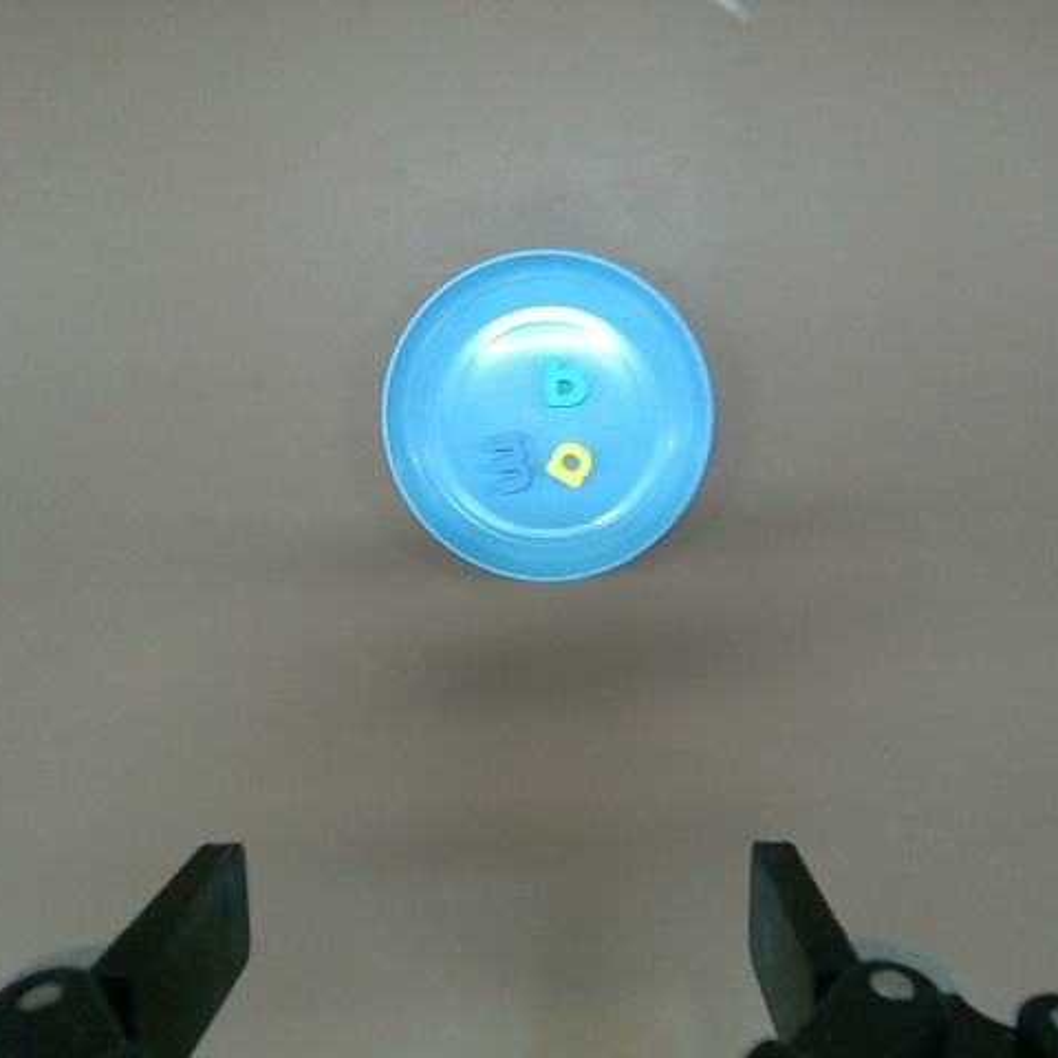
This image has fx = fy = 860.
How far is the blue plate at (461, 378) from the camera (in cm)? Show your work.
Actual size ≈ 19.7 cm
Edge pixels: (473, 267), (621, 563)
Size in pixels = √((621 − 473)² + (563 − 267)²) = 331 px
Depth = focal length × actual size / size in pixels = 860 × 19.7 / 331 = 51.2 cm
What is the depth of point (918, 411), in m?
0.53
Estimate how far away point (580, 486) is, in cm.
53.3
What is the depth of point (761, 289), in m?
0.51
